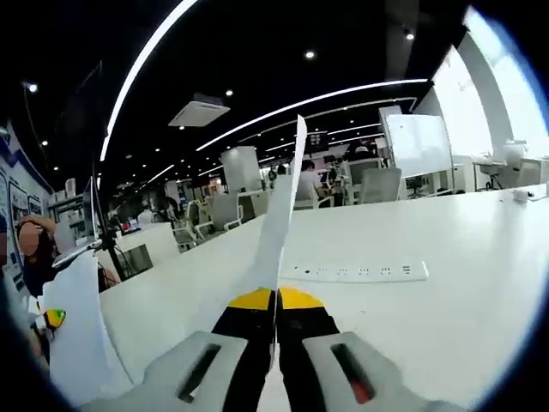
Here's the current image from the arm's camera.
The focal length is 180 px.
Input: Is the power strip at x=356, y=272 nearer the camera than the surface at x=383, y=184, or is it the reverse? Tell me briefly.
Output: The power strip at x=356, y=272, I think.
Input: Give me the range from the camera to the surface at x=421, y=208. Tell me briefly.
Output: It's about 52 centimetres away.
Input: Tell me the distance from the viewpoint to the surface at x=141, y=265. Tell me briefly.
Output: Around 154 centimetres.
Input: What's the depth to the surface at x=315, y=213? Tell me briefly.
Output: Its depth is about 85 centimetres.
